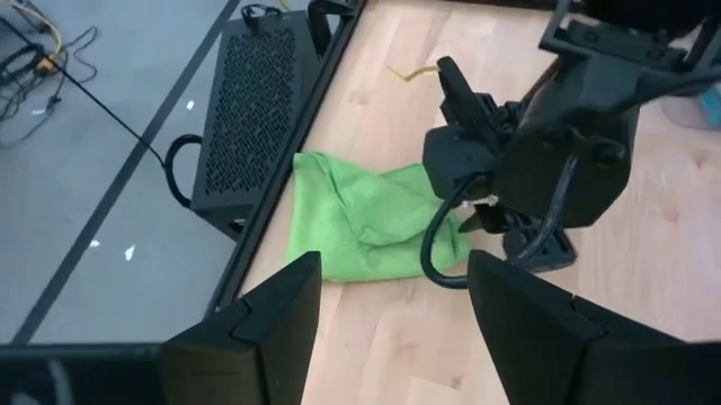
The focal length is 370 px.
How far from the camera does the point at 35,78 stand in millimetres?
1909

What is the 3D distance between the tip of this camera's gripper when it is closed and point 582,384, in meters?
0.06

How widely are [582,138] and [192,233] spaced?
58.11 inches

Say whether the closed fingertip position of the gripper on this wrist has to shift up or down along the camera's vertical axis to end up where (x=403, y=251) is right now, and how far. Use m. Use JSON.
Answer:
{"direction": "down", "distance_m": 0.030}

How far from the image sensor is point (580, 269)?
0.38m

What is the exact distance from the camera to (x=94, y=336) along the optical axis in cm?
130.9

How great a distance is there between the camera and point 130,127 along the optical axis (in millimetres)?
1696

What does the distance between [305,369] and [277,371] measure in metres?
0.02

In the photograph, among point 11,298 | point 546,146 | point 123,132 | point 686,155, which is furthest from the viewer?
point 123,132

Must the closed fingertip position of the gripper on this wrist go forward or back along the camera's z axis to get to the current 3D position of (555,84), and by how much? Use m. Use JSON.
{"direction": "forward", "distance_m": 0.091}

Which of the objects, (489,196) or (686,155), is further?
(686,155)

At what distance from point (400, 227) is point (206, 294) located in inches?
44.70

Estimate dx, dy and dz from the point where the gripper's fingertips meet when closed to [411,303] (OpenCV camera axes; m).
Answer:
(0.041, 0.085, 0.278)

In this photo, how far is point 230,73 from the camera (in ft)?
3.08

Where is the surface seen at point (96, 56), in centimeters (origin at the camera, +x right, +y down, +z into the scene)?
(-143.3, -80.0, 193.2)

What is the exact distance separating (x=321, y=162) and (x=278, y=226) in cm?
9.4

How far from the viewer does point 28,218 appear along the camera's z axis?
1.56m

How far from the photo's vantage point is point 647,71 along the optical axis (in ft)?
0.60

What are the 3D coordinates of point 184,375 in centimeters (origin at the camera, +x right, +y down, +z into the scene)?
(-1.9, 1.8, 3.9)

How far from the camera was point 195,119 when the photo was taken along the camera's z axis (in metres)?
1.66

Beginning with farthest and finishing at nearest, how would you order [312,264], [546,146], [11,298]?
1. [11,298]
2. [546,146]
3. [312,264]

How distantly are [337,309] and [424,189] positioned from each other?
0.17m

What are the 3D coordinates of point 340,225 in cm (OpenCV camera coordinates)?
(-2.5, 2.2, 40.3)

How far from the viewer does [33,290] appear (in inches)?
55.91

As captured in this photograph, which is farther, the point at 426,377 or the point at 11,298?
the point at 11,298
